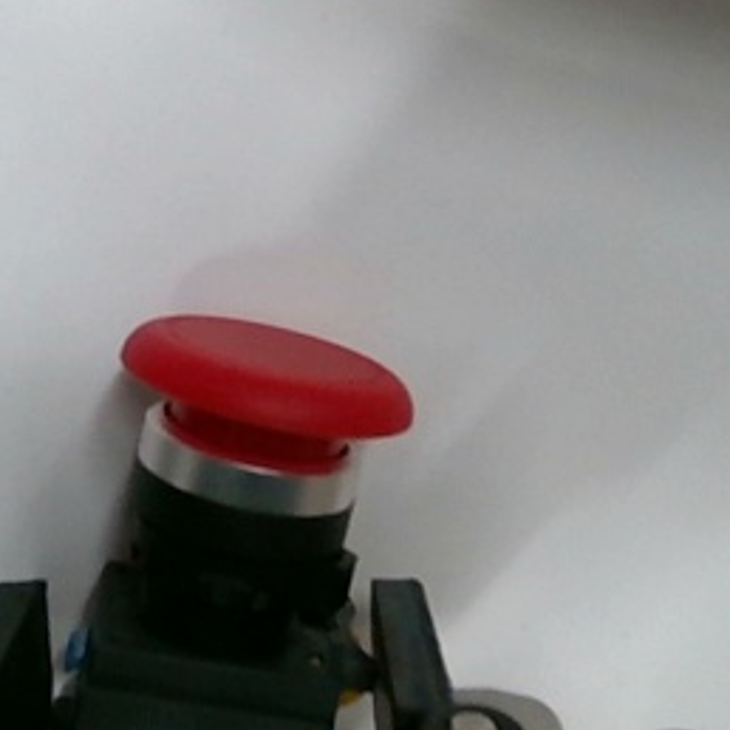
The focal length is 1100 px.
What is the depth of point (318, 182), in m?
0.16
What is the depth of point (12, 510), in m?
0.16
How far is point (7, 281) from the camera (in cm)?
15.3
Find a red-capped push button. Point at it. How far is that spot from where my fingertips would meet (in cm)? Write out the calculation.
Where the fingertips would meet: pixel (205, 635), depth ≈ 16.4 cm
Red-capped push button: pixel (261, 394), depth ≈ 13.4 cm
Ahead = object depth - fingertip depth = 13.4 - 16.4 = -3.0 cm
Right of the fingertips ≈ 0.9 cm
Down from the fingertips ≈ -4.0 cm
Total distance = sqrt(ahead^2 + right^2 + down^2) = sqrt((-3.0)^2 + 0.9^2 + (-4.0)^2) = 5.1 cm
